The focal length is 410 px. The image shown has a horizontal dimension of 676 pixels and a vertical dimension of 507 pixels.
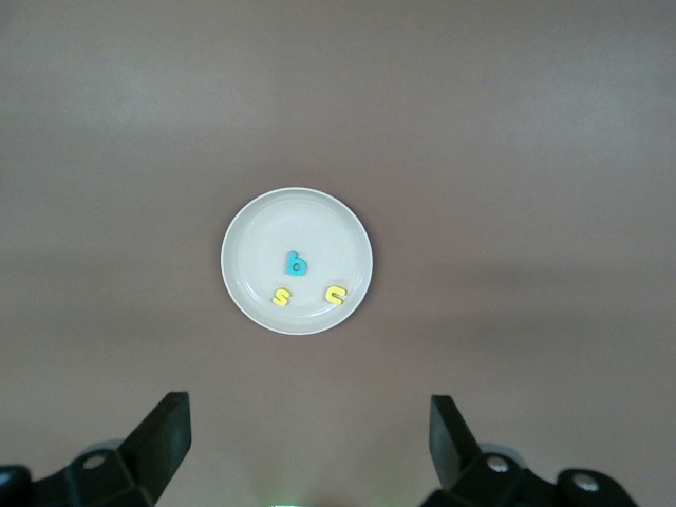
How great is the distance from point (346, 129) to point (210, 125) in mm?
175

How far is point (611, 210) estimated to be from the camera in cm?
54.0

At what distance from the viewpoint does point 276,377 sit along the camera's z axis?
23.56 inches

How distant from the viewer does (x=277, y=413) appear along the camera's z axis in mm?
612

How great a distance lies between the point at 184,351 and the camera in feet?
1.943

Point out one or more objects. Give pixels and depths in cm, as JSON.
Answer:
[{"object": "beige plate", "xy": [239, 277], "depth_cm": 55.5}]

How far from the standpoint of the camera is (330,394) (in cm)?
60.3

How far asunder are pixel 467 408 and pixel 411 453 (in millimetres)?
112

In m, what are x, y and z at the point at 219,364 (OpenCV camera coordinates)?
(-0.178, 0.160, 0.596)

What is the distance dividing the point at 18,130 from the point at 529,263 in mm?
701

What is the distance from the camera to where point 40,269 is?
0.568 meters

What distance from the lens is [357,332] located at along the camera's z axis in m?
0.581

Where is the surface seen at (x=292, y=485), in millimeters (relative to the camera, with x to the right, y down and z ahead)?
(-77, 363, 639)

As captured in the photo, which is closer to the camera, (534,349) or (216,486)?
(534,349)

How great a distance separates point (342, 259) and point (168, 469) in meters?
0.432

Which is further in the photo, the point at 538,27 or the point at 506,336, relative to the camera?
the point at 506,336

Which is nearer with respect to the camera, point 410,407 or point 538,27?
point 538,27

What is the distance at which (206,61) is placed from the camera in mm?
507
